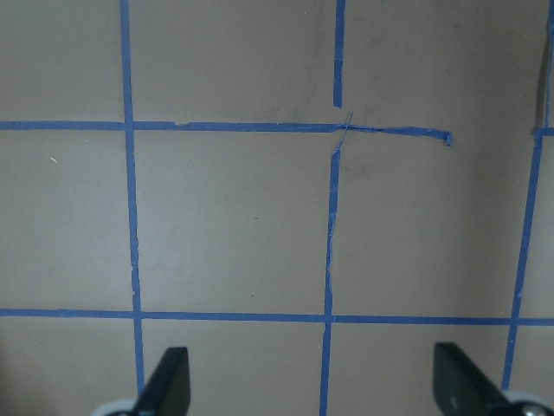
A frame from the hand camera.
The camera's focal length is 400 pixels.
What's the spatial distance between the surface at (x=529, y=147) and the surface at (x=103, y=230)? roughly 20.4 in
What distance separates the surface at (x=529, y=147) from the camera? roughly 18.5 in
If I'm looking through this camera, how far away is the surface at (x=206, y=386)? roughly 20.9 in
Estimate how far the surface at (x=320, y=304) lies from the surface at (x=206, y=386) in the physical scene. roughly 7.4 in
